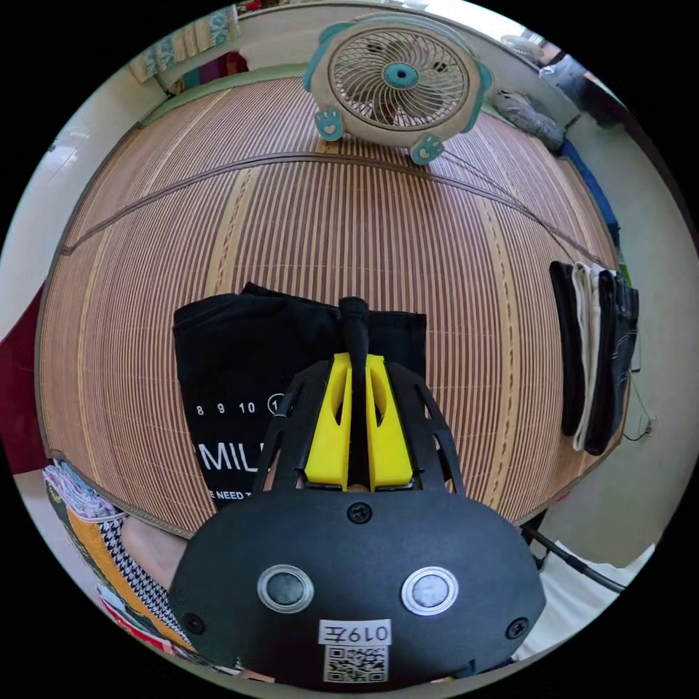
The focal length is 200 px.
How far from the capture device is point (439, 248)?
328mm

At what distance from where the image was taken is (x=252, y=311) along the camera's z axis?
25.4 centimetres

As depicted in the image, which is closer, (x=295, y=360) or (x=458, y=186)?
(x=295, y=360)

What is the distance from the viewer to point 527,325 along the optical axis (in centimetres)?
34.1

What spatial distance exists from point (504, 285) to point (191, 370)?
587mm

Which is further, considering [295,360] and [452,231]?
[452,231]

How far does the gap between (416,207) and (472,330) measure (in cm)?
26.0

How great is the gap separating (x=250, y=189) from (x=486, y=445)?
2.240ft

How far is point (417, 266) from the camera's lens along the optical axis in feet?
1.058

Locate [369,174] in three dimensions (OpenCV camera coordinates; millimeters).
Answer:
(32, -370, 323)

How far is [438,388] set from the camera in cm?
31.8

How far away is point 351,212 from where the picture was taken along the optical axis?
1.031ft

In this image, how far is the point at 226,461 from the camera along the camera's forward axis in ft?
0.857

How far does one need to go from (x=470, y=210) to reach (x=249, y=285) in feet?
1.554

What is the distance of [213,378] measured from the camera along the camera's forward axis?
0.256 m

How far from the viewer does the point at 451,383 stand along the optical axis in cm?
32.1

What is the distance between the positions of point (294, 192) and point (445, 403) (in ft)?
1.538

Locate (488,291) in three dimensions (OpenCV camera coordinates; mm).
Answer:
(259, -122, 334)

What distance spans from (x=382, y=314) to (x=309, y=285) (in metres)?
0.121

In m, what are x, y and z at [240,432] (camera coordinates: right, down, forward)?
(-0.168, 0.114, 0.263)
